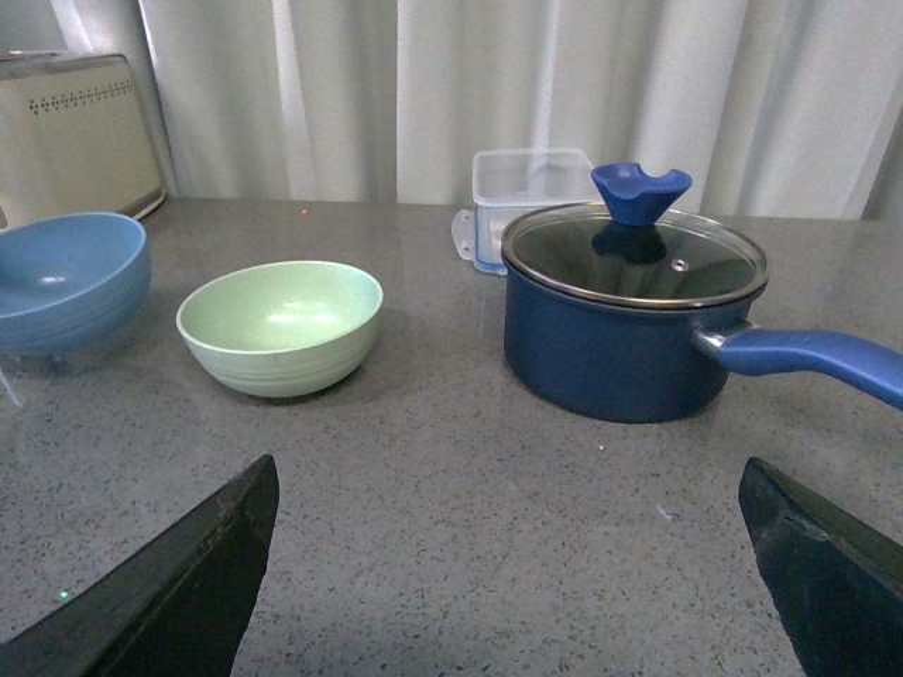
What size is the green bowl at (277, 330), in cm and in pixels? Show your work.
Real size ≈ 12.3 cm
Edges: (178, 329), (377, 329)
Size in pixels = 377 - 178 = 199 px
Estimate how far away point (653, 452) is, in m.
0.329
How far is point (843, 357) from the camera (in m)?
0.247
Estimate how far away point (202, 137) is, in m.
0.723
